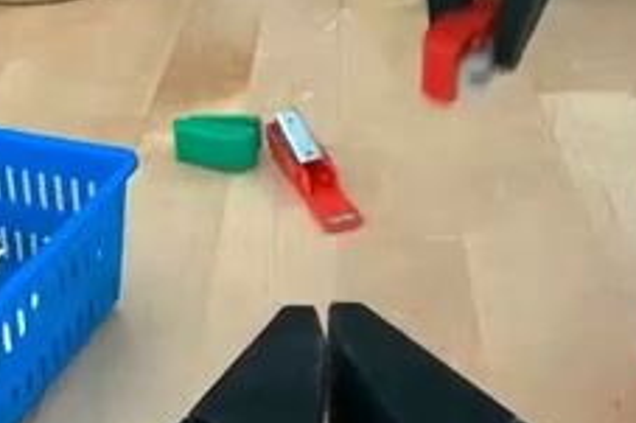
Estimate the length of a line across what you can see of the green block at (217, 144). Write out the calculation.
Real size ≈ 3.9 cm
Edge pixels: (175, 144), (259, 144)
Size in pixels = 259 - 175 = 84 px
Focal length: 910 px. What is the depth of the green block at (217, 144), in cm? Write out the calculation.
Distance = focal length × real size / size in pixels = 910 × 3.9 / 84 = 42.2 cm
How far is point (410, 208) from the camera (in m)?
0.370
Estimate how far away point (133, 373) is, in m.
0.303
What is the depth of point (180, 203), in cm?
38.6
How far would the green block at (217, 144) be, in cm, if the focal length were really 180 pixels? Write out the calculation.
Distance = focal length × real size / size in pixels = 180 × 3.9 / 84 = 8.4 cm
